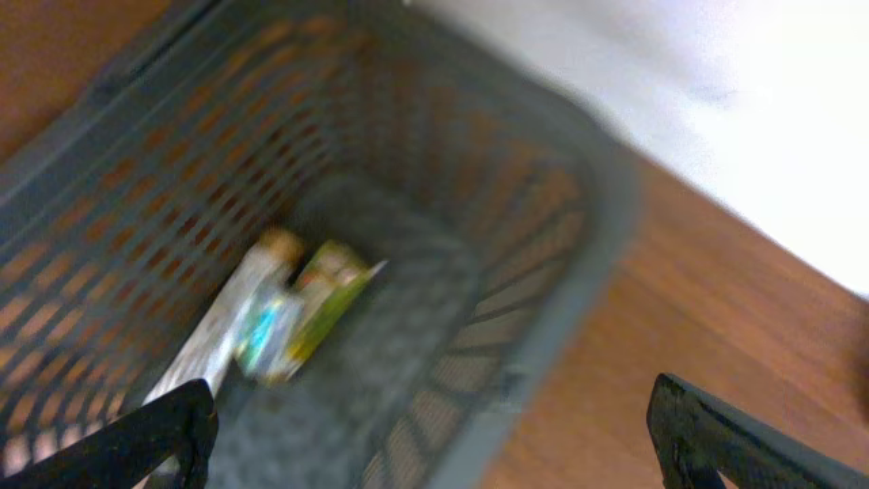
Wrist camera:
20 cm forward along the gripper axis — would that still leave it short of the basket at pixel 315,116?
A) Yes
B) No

A

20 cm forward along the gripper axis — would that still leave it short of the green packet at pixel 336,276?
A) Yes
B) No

A

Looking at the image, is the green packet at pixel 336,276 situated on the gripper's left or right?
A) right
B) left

B

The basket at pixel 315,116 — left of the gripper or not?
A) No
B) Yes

B

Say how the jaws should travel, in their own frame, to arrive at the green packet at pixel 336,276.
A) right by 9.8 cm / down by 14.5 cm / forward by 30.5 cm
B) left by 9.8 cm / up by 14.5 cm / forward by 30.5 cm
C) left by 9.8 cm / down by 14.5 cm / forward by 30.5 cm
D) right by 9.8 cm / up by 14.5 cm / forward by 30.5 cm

C

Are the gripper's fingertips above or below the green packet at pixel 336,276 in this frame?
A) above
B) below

B

